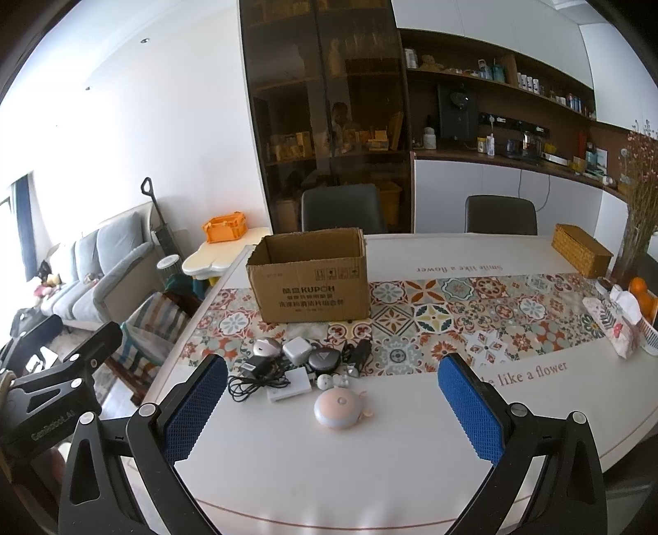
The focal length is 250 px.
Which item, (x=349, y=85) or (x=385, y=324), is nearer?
(x=385, y=324)

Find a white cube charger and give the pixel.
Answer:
(297, 349)

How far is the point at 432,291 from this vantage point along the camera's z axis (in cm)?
59.5

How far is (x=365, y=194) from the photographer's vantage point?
3.758 ft

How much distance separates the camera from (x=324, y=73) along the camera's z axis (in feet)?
3.270

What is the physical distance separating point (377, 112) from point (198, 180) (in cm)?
141.5

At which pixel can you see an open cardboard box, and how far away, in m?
(310, 276), 0.481 m

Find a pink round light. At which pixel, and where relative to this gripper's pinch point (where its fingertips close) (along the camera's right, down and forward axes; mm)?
(339, 408), offset (8, 145, 208)

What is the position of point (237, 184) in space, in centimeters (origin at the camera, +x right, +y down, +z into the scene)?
(-71.2, -74.3, 170.4)

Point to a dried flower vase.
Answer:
[635, 230]

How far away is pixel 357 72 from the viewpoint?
1001mm

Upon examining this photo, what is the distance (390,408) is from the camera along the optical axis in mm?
359

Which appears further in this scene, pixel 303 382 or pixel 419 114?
pixel 419 114

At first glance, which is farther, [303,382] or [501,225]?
[501,225]

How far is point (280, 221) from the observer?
1.567m

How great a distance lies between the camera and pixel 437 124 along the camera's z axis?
1.304 metres

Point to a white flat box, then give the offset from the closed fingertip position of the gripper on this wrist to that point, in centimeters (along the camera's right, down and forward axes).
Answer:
(289, 386), offset (-7.4, 13.6, 26.7)

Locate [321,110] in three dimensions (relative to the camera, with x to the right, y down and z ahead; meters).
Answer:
(-0.063, -0.936, 1.144)

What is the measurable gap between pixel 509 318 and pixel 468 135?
4.572 feet

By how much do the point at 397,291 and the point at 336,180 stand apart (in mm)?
1009

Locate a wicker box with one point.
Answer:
(580,249)

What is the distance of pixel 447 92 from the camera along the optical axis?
1.134 m

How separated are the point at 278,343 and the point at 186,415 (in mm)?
413
